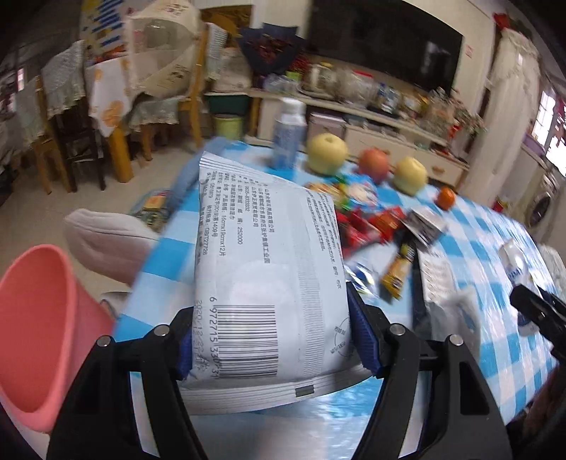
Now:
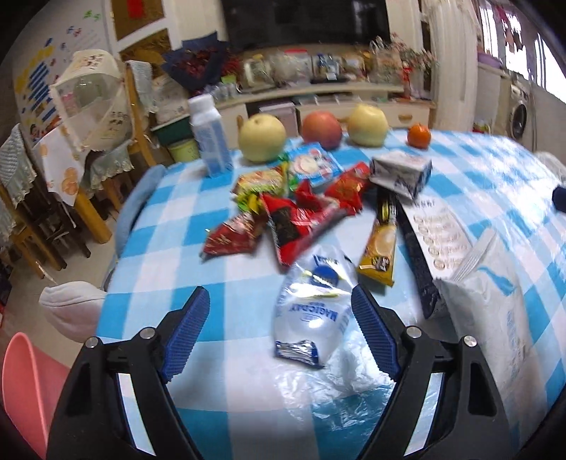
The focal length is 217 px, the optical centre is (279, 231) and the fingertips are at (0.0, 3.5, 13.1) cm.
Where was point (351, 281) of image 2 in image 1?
[375, 286]
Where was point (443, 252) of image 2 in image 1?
[435, 290]
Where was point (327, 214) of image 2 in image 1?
[371, 238]
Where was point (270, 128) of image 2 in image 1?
[338, 150]
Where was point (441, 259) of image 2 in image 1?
[433, 293]
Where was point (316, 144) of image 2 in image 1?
[367, 177]
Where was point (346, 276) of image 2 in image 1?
[373, 282]
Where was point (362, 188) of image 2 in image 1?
[396, 227]
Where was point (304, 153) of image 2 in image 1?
[359, 182]
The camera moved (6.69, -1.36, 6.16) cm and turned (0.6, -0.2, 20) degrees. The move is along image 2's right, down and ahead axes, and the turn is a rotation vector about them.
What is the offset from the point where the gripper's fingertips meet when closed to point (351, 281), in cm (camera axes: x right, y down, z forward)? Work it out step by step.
Match in image 1: (375, 286)
Lens distortion: too large to triangulate
Estimated depth ≈ 15.7 cm
Right of the camera ≈ 5.5 cm
Down from the camera ≈ 3.8 cm
Offset = (right, down, depth) − fingertips = (5.5, 3.8, 15.7) − (0.0, 3.5, 13.1) = (5.5, 0.3, 2.6) cm
Would closing now pinch that exact spot? no
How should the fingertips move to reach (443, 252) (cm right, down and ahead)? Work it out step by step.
Match in image 1: (435, 290)
Lens distortion: too large to triangulate
Estimated depth ≈ 14.4 cm
Right of the camera ≈ 13.7 cm
Down from the camera ≈ 1.8 cm
Offset = (right, down, depth) − fingertips = (13.7, 1.8, 14.4) − (0.0, 3.5, 13.1) = (13.7, -1.7, 1.3) cm
Would closing now pinch that exact spot? no
